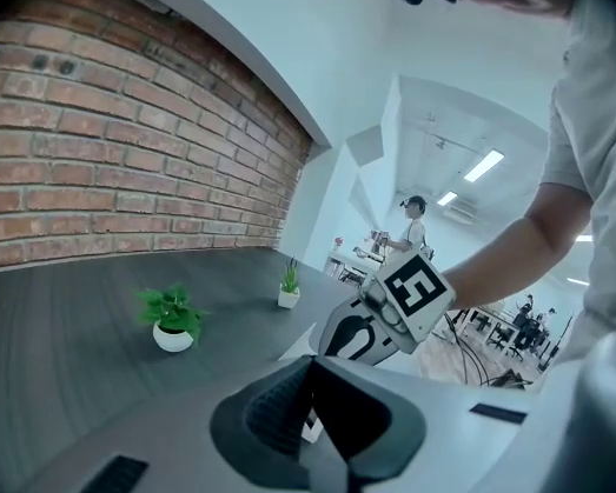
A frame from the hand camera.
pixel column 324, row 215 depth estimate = 1.046 m.
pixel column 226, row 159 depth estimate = 0.583 m.
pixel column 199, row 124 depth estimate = 0.446 m.
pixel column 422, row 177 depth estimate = 3.714 m.
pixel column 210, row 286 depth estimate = 0.407 m.
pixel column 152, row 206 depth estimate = 0.416 m.
